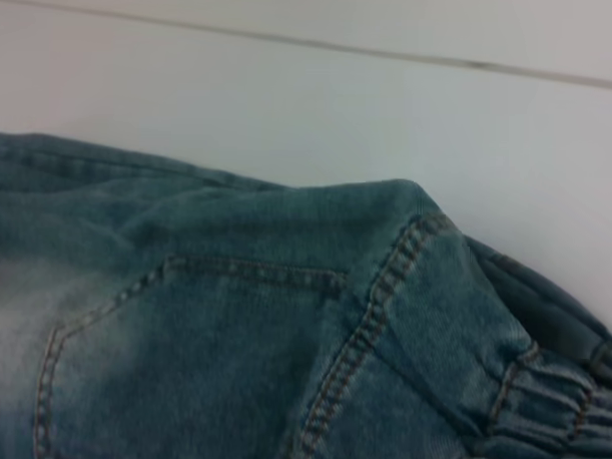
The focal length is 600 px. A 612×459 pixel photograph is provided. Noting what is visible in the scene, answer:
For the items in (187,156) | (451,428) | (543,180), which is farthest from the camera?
(187,156)

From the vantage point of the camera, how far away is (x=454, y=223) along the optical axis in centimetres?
28.3

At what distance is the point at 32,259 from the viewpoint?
1.050ft

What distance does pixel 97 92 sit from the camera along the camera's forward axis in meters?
0.409

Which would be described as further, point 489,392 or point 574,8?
point 574,8

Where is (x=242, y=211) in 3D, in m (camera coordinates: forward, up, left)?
(0.297, 0.009, 0.031)

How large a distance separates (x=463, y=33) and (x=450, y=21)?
1.3 cm

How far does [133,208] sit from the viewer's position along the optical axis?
322 mm

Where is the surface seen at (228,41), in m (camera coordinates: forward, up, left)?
(0.397, 0.122, 0.050)

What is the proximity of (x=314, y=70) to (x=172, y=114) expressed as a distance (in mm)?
91

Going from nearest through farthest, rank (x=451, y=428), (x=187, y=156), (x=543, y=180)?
(x=451, y=428), (x=543, y=180), (x=187, y=156)

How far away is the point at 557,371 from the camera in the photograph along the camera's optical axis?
22.7 centimetres

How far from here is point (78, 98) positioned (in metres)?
0.412

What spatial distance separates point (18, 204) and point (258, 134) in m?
0.139

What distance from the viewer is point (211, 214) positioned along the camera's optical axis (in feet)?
0.988

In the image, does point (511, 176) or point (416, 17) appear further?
point (416, 17)

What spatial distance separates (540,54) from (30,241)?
286mm

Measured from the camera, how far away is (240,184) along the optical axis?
0.327 m

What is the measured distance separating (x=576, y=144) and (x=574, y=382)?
11.7 cm

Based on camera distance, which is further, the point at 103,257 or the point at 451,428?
the point at 103,257

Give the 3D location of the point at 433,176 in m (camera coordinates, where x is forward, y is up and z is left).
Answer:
(0.299, 0.026, -0.063)

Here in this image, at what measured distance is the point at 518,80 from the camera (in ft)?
1.032
